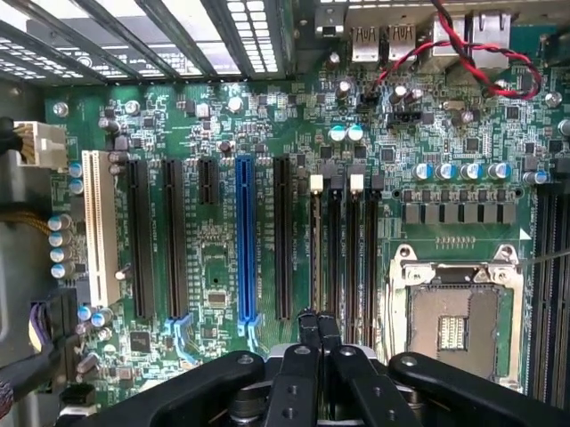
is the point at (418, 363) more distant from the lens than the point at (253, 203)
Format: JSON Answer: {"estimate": false}
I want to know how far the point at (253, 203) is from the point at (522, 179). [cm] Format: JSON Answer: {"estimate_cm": 14.8}
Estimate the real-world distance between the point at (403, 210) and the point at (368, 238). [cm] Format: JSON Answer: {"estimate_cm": 2.5}
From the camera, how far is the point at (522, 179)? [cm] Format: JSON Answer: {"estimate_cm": 19.0}
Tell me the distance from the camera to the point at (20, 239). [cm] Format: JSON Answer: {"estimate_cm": 18.8}
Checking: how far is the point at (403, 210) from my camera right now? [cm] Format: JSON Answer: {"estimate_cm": 19.2}
